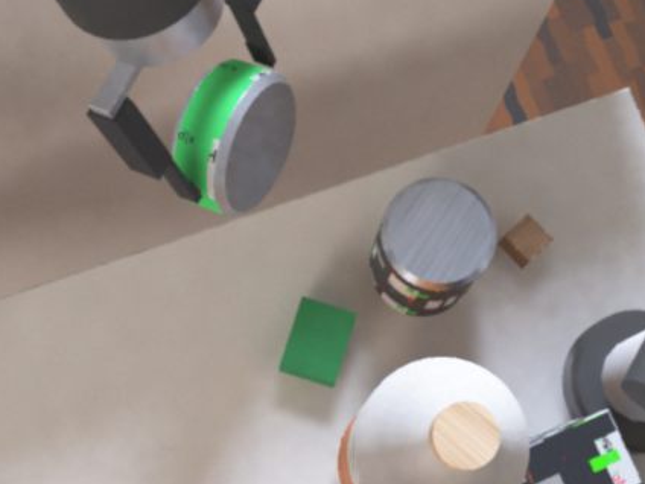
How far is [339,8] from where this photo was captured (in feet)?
2.894

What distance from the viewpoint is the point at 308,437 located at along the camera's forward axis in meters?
0.840

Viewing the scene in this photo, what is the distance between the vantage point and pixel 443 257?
75.8 centimetres

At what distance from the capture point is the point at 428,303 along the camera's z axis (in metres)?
0.803

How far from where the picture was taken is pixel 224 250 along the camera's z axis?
0.867 m

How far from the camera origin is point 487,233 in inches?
30.01

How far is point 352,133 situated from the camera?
3.960 ft

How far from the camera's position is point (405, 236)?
760 mm
